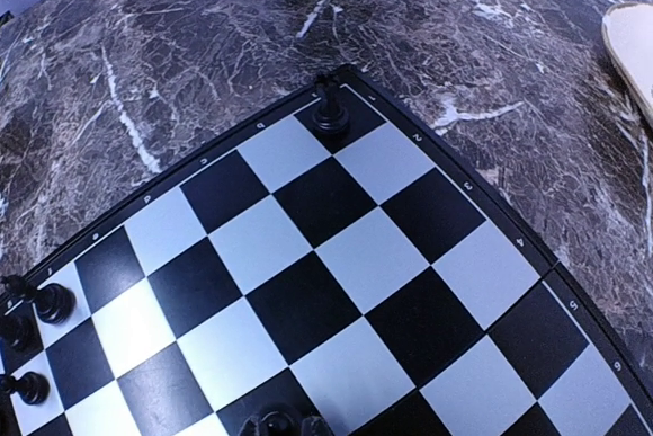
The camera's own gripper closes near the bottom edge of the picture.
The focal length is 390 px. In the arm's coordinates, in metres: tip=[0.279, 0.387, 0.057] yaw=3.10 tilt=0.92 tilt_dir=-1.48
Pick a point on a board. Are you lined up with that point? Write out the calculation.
Board: at (349, 279)
Spot straight below the gripper: (298, 430)
Gap right in the image ≈ 0.020 m
Gap up in the image ≈ 0.053 m
Image right, in the arm's axes = (cos(yaw), sin(yaw)) = (cos(3.10), sin(3.10)) = (-0.999, 0.042)
Image up, in the arm's axes = (-sin(yaw), cos(yaw)) = (-0.042, -0.999)
Move = gap right · image right + gap up · image up = 0.020 · (-0.999, 0.042) + 0.053 · (-0.042, -0.999) = (-0.022, -0.052) m
New position = tip + move = (0.279, 0.387) + (-0.022, -0.052) = (0.257, 0.335) m
Distance to move = √((-0.022)² + (-0.052)²) = 0.056 m
Lined up (within 0.02 m)? 0.056 ≥ 0.02, so no
